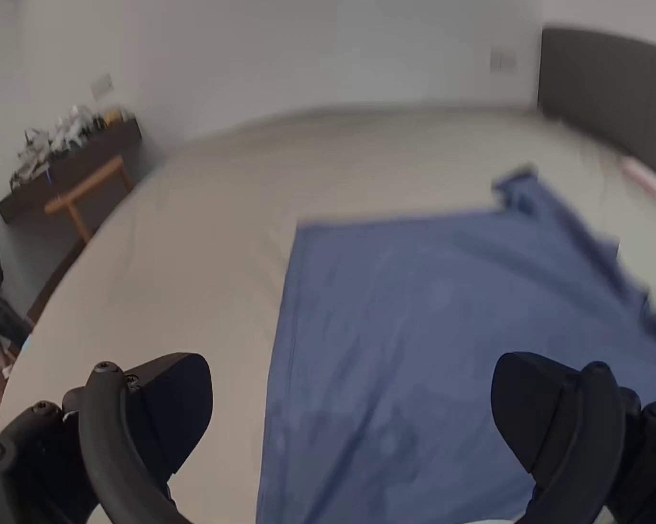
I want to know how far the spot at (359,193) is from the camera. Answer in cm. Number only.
61.0
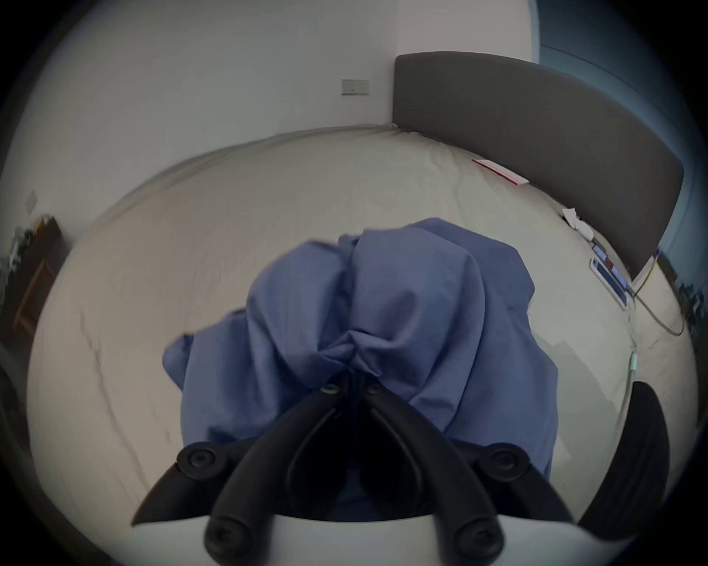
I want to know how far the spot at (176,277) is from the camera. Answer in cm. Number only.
21.1
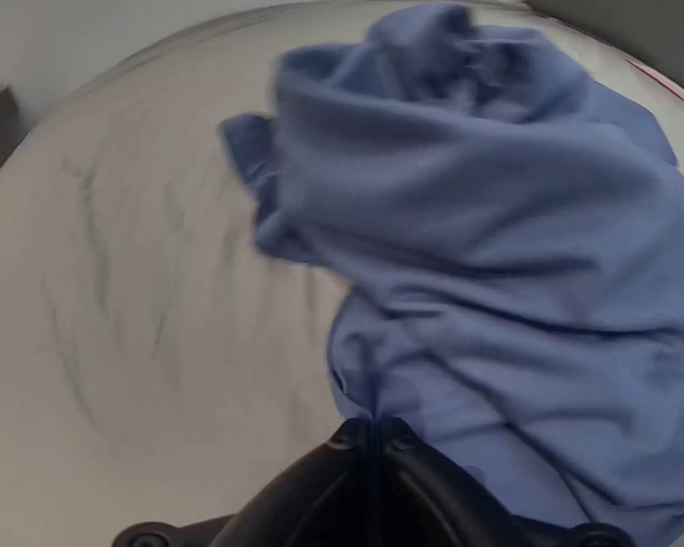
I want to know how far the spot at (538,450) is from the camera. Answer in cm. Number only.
8.7
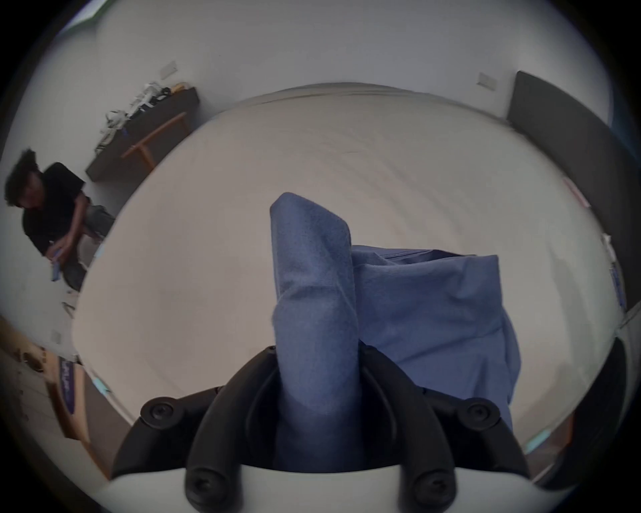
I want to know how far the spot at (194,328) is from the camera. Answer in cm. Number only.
17.0
